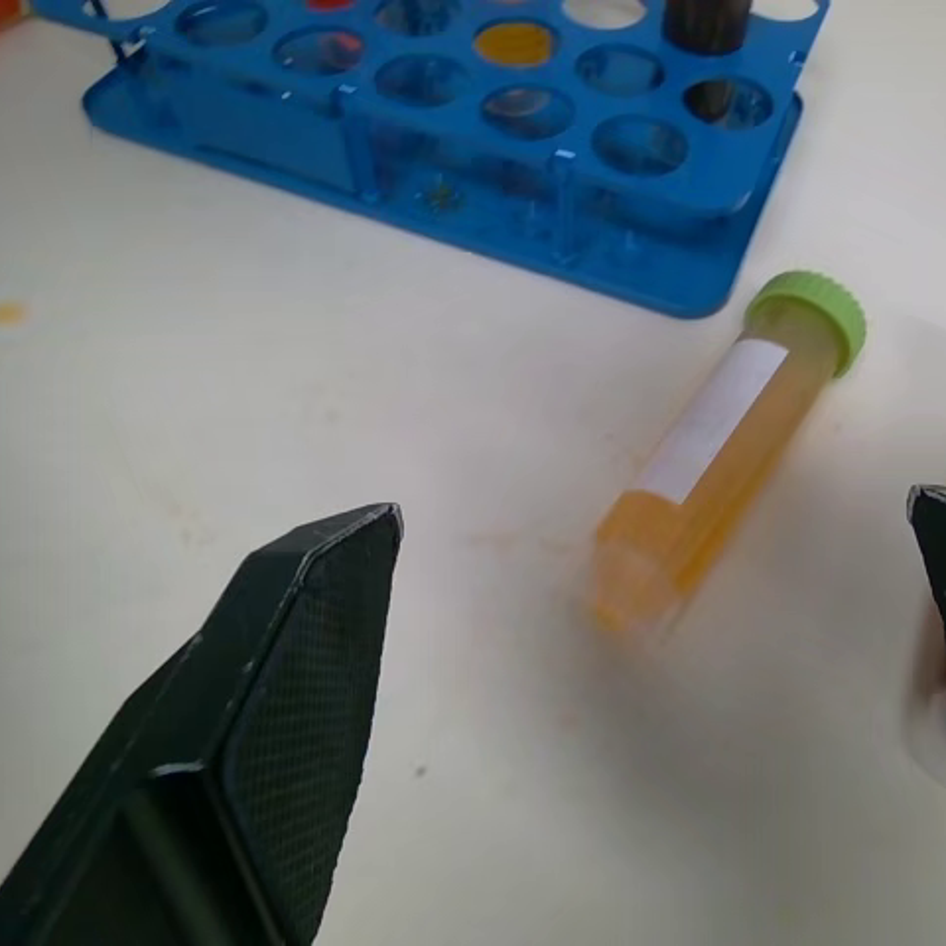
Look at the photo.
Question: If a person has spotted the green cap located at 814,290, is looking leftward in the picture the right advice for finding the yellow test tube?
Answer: yes

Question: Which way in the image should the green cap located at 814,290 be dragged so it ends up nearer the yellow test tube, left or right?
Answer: left

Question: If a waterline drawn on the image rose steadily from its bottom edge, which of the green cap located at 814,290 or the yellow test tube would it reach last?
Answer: the green cap

